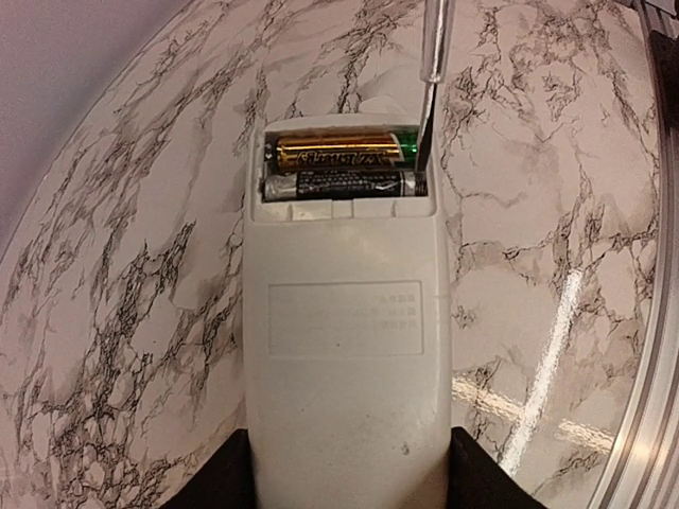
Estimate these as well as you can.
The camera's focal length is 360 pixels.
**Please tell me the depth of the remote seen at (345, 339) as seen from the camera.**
3.4 inches.

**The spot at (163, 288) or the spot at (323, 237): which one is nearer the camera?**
The spot at (323, 237).

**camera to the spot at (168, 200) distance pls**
12.3 inches.

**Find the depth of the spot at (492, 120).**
11.3 inches.

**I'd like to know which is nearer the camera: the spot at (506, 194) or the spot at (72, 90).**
The spot at (506, 194).

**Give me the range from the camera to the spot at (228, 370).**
9.8 inches.

